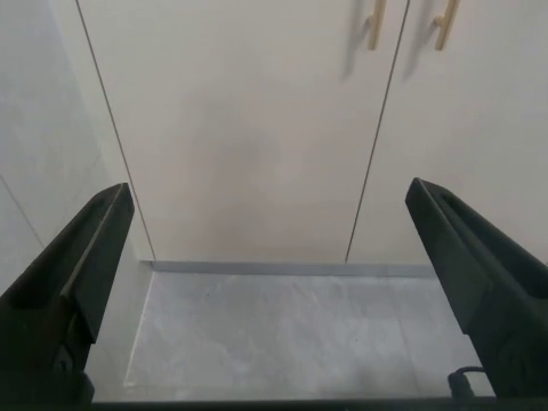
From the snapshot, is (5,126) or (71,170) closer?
(5,126)

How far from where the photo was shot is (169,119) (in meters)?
0.472

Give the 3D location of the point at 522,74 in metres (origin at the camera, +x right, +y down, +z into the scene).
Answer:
(0.297, -0.157, 0.468)

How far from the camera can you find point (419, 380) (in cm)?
67.5

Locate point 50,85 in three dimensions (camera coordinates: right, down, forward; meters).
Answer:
(-0.250, -0.135, 0.397)

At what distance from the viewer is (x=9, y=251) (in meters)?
0.343

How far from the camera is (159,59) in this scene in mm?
422

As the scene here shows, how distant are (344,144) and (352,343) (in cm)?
39.5

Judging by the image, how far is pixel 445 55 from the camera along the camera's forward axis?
44.3 centimetres

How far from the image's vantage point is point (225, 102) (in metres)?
0.461

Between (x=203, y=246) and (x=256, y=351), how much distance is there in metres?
0.228

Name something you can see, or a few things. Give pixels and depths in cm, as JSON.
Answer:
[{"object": "floor", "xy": [291, 330], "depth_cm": 71.4}, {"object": "double doors", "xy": [257, 127], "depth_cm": 48.7}]

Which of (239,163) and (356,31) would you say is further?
(239,163)

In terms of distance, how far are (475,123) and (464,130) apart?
1.5 centimetres

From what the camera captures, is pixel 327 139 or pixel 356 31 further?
pixel 327 139

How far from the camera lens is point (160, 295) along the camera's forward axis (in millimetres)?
740

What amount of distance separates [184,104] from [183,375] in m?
0.479

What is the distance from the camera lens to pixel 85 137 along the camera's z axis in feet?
1.563
